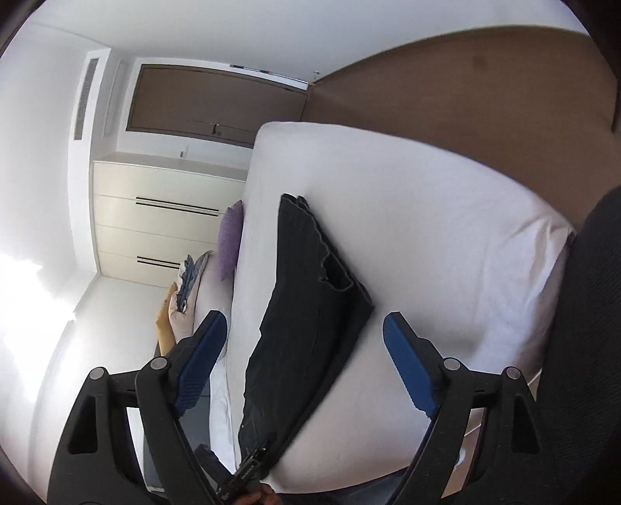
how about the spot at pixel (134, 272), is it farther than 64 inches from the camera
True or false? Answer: True.
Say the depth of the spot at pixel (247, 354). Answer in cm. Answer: About 63.3 centimeters.
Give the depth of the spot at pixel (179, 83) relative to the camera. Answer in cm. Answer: Maybe 218.8 centimeters.
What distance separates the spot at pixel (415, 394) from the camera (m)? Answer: It's about 0.074 meters away.
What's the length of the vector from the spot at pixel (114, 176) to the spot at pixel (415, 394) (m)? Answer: It comes to 3.029 meters.
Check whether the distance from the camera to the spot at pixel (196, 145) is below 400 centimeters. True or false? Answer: True.
